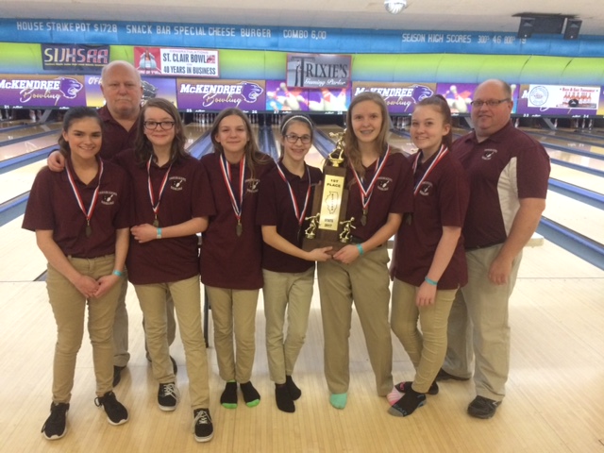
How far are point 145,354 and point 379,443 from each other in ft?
3.76

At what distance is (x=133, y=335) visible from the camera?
7.45 feet

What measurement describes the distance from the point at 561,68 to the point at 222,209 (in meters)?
9.28

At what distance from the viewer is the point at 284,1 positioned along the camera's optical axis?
586 centimetres

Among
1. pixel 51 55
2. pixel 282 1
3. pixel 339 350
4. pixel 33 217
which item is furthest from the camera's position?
pixel 51 55

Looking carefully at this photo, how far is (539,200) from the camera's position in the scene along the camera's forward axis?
1.55 metres

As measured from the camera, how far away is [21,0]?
6.04m

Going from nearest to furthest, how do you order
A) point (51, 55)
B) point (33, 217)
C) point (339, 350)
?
point (33, 217)
point (339, 350)
point (51, 55)

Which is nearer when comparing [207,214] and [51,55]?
[207,214]

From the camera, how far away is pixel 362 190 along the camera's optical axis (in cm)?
157

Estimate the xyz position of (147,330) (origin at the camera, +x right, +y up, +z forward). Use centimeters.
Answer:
(-59, -40, 172)

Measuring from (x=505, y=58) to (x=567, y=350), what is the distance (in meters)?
7.69

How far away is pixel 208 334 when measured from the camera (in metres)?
2.25

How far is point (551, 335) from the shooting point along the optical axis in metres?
2.30

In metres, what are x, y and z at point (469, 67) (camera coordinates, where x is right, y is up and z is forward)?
(3.15, 2.99, 8.41)

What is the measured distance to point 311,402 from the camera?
181 cm

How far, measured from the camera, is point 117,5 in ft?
20.5

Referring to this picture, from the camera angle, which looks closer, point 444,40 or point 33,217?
point 33,217

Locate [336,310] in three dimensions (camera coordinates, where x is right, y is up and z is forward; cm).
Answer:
(13, -32, 172)

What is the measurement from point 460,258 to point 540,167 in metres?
0.41

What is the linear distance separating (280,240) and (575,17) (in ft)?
24.0

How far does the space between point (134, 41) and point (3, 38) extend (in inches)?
84.8
